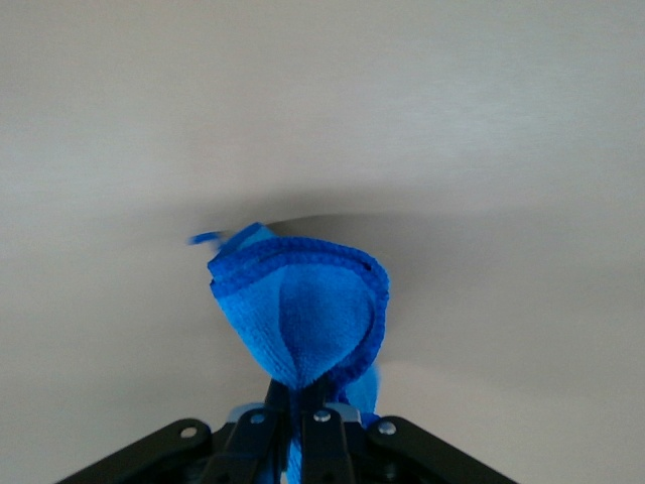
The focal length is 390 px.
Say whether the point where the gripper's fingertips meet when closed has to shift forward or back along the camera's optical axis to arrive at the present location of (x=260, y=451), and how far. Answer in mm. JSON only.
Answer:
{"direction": "back", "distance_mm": 67}

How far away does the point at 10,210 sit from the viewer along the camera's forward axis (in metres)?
0.344

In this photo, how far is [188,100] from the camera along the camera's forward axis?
30.4 cm

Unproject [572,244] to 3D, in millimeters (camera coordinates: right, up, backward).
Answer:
(185, -1, -289)

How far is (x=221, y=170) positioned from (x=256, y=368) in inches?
6.85

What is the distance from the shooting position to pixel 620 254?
0.286 meters

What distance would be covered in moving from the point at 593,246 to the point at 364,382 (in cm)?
19.7

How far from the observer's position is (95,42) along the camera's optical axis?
0.303 meters

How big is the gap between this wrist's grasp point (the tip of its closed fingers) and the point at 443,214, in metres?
0.187

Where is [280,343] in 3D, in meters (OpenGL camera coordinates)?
(-0.017, -0.039, -0.151)

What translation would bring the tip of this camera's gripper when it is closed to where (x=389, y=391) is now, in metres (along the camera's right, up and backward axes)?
(0.066, -0.067, -0.169)

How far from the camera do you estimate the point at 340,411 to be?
0.125 meters

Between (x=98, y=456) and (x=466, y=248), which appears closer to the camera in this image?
(x=466, y=248)

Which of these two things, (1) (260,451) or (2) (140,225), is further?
(2) (140,225)

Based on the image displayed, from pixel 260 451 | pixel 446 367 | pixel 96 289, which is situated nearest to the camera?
pixel 260 451

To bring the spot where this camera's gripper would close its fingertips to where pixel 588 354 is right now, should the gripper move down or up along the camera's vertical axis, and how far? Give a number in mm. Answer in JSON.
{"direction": "down", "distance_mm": 27}

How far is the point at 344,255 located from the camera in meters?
0.156

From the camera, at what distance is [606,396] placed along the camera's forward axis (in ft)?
1.014

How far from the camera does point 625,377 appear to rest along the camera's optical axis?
0.304 meters

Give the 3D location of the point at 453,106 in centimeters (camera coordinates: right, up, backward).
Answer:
(9.3, 9.9, -28.1)

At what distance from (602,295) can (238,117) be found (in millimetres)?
310

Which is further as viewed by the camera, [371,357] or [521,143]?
[521,143]

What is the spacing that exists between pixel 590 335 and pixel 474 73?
8.60 inches

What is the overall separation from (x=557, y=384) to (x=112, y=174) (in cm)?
40.5

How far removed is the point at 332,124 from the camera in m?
0.294

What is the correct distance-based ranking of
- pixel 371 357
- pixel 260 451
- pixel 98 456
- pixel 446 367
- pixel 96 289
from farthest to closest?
pixel 98 456
pixel 96 289
pixel 446 367
pixel 371 357
pixel 260 451

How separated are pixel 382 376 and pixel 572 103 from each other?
25.2 cm
